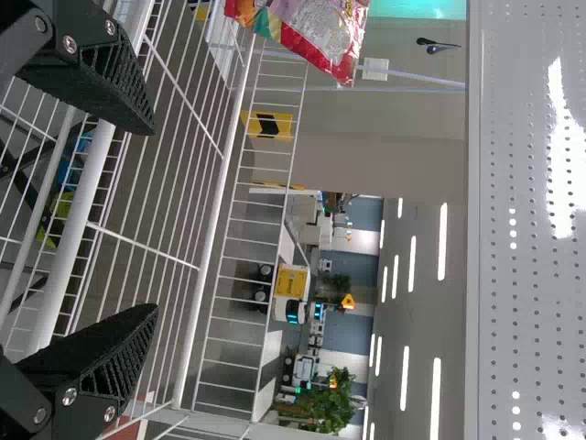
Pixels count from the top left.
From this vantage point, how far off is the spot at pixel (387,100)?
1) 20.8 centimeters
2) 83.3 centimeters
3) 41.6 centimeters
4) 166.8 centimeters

4) 166.8 centimeters

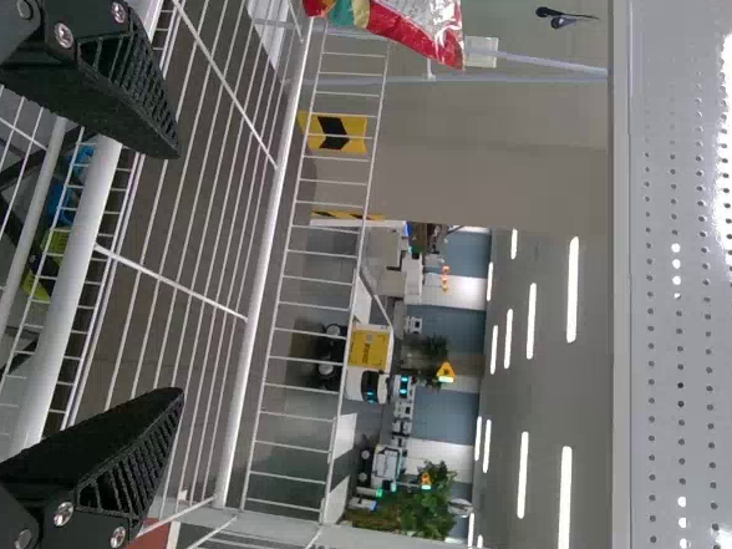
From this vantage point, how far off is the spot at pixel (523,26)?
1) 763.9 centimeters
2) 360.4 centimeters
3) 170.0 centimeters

3) 170.0 centimeters

